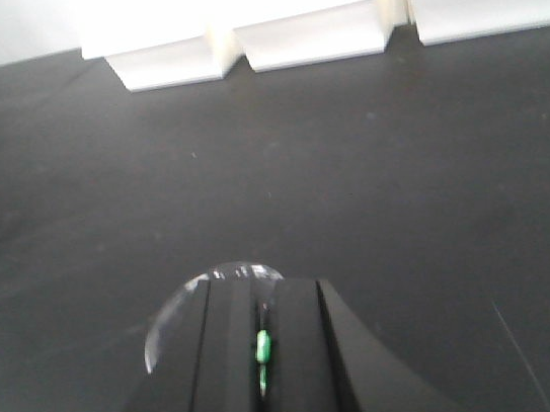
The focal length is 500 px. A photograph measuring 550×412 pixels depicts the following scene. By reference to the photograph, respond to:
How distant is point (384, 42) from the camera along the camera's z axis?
40.3 cm

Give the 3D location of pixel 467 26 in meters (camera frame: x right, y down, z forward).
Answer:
(0.142, -0.132, 0.370)

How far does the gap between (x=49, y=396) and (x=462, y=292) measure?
0.194 meters

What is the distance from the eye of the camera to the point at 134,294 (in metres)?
0.279

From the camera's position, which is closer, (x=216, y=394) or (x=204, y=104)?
(x=216, y=394)

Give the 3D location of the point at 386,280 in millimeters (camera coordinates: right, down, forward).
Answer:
(50, 33, 228)

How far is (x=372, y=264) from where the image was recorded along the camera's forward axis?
0.238 m

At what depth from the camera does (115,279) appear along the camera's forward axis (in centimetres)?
29.4

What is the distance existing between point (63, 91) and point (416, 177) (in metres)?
0.517

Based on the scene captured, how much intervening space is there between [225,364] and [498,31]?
362 millimetres

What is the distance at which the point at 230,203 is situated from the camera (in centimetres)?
31.6

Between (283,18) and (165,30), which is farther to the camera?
(165,30)

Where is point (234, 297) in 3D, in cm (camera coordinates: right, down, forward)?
(-0.8, 1.9, 10.5)

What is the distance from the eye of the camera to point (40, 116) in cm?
58.4

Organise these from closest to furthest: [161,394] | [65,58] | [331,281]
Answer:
[161,394] → [331,281] → [65,58]

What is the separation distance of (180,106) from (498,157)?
0.295 meters

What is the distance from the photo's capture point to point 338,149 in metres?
0.323

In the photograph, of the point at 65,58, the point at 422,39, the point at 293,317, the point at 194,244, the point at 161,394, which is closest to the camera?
the point at 161,394

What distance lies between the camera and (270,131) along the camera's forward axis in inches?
14.67

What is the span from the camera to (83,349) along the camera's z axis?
258 millimetres

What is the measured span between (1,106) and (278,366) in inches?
28.07

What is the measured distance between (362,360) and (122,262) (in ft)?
0.815

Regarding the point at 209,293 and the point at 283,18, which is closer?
the point at 209,293
